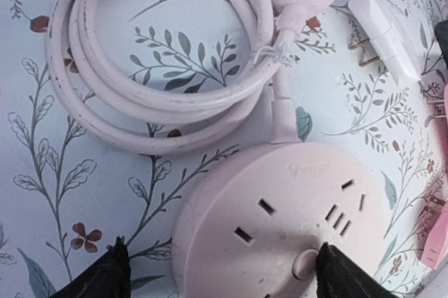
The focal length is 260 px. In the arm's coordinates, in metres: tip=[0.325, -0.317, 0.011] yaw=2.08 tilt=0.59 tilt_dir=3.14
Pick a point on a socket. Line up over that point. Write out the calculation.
Socket: pixel (255, 223)
Spot straight below the gripper: (223, 261)
Gap right in the image ≈ 0.008 m
Gap up in the image ≈ 0.020 m
Image right, in the arm's axes = (cos(yaw), sin(yaw)) = (cos(2.08), sin(2.08)) = (-0.487, 0.873)
Image up, in the arm's axes = (-sin(yaw), cos(yaw)) = (-0.873, -0.487)
Move = gap right × image right + gap up × image up = 0.008 × (-0.487, 0.873) + 0.020 × (-0.873, -0.487) = (-0.021, -0.003) m
Goal = tip + move = (0.325, -0.317) + (-0.021, -0.003) = (0.304, -0.320) m
Length of the move = √((-0.021)² + (-0.003)²) = 0.021 m
Lined up to begin with (within 0.02 m)? 0.021 ≥ 0.02, so no
